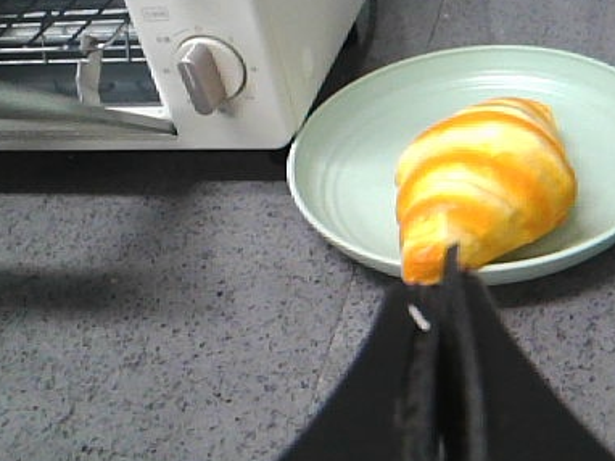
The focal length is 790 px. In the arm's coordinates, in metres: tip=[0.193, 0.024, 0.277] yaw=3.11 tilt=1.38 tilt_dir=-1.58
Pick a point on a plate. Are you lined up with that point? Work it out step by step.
Plate: at (614, 126)
Spot straight below the gripper: below the image
Offset right in the image ~ 0.078 m
Offset up in the image ~ 0.282 m
Image right, in the arm's axes = (cos(yaw), sin(yaw)) = (cos(3.11), sin(3.11)) = (-1.000, 0.032)
Image up, in the arm's axes = (-sin(yaw), cos(yaw)) = (-0.032, -1.000)
Move = offset right * image right + offset up * image up = 0.078 * (-1.000, 0.032) + 0.282 * (-0.032, -1.000) = (-0.087, -0.280) m
Target = tip + move = (0.193, 0.024) + (-0.087, -0.280) = (0.106, -0.256) m
Length of the move = sqrt((-0.087)**2 + (-0.280)**2) = 0.293 m
Lined up (within 0.02 m)? 0.293 >= 0.02, so no
